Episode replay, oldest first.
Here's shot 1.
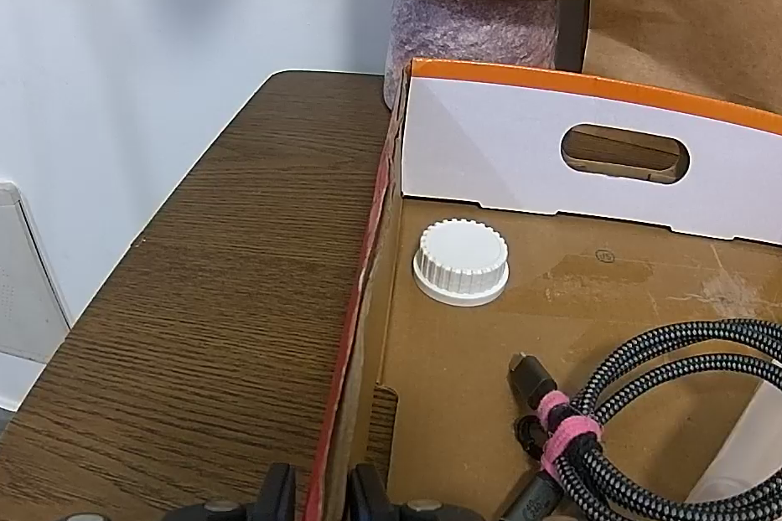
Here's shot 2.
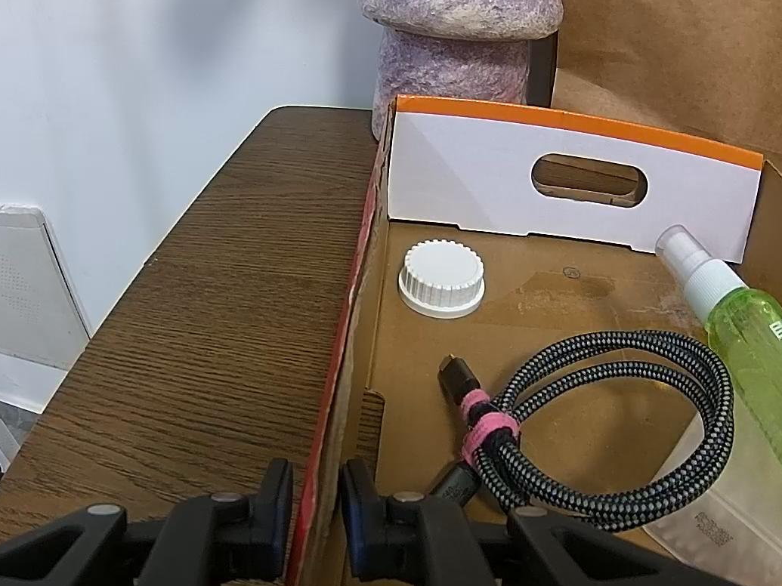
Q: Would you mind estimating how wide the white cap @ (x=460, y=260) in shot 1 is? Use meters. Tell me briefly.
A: Somewhere near 0.039 metres.
